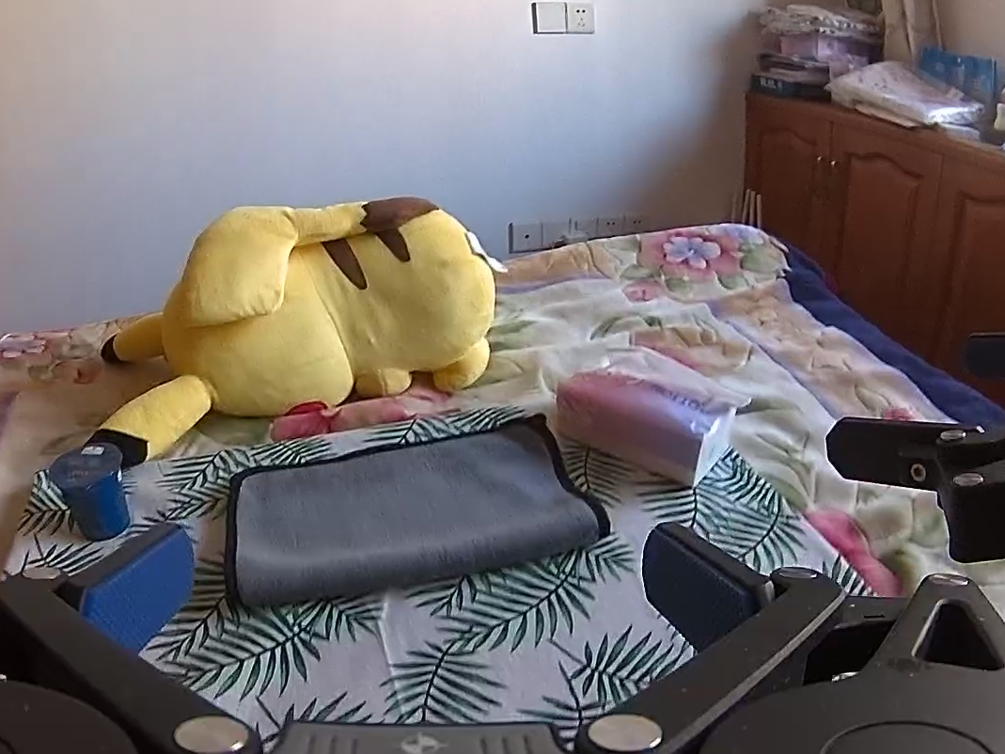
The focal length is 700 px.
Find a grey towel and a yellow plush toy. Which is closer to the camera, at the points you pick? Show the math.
Grey towel: at (387, 515), depth: about 56.3 cm
Yellow plush toy: at (288, 307), depth: about 73.6 cm
Compare the depths: 56.3 < 73.6
Closer to the camera: grey towel
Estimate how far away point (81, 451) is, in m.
0.563
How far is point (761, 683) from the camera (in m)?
0.067
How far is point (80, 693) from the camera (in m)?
0.068
